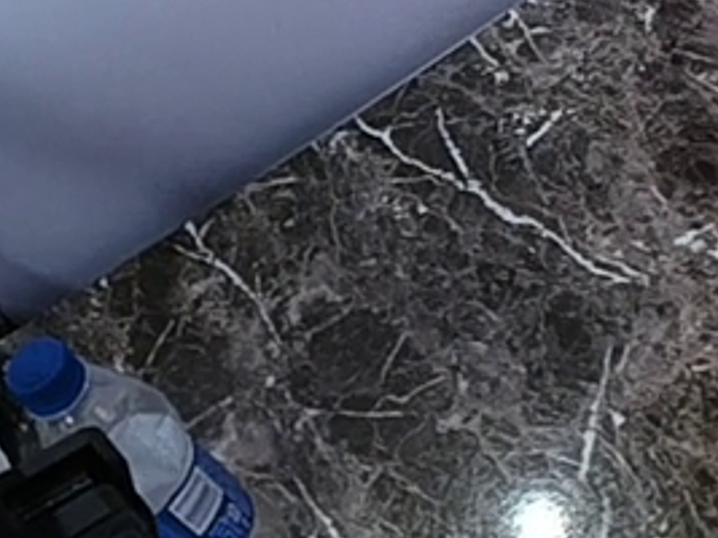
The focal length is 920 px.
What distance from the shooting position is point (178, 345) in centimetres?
66.1

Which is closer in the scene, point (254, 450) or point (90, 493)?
point (90, 493)

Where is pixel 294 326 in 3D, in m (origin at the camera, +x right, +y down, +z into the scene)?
(-0.044, 0.040, 0.638)

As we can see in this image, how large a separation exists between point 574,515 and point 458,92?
14.07 inches

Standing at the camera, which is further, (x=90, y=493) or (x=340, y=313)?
(x=340, y=313)

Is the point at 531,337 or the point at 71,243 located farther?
the point at 71,243

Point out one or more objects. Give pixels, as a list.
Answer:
- blue-capped bottle (135, 474)

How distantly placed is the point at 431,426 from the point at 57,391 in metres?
0.260

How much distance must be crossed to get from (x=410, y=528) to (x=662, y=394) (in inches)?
6.33

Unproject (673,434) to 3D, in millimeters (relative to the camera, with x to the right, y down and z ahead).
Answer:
(177, 94, 496)

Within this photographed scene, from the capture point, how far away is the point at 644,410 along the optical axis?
51.1 centimetres

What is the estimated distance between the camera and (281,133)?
0.780m

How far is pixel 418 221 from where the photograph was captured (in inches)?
25.82

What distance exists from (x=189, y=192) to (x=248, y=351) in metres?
0.194

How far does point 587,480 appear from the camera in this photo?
49.9 centimetres

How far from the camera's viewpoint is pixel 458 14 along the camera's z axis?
792 millimetres

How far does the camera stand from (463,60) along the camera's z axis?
0.741 meters

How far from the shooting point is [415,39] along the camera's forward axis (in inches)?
30.92
